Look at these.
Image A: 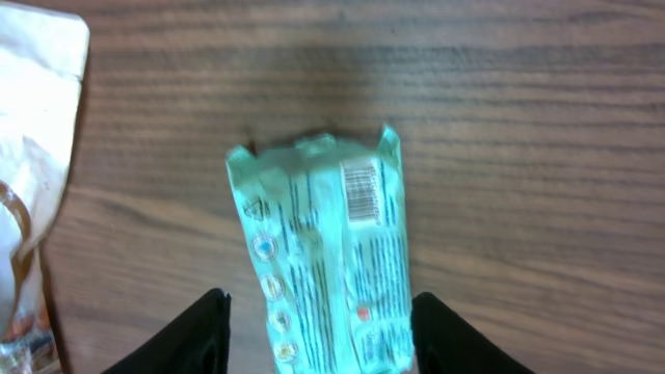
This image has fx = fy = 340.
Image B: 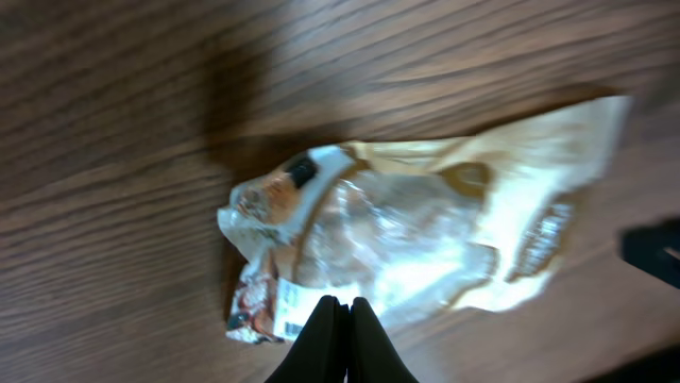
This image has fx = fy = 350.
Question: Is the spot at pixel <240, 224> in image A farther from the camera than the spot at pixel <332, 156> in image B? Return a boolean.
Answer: true

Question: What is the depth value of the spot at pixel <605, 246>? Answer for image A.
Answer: 16.8 cm

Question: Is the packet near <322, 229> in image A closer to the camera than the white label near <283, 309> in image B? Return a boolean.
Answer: true

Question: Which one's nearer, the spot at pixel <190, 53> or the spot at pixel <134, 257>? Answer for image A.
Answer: the spot at pixel <190, 53>

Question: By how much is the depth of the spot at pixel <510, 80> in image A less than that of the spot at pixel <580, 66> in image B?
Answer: 2.6 cm

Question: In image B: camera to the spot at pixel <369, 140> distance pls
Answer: 17.2 cm

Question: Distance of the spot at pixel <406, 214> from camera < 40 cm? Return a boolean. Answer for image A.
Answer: true

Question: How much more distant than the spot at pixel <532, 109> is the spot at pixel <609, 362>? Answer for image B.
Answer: 16.6 cm

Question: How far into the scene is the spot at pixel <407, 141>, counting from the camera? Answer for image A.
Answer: 16.1 cm

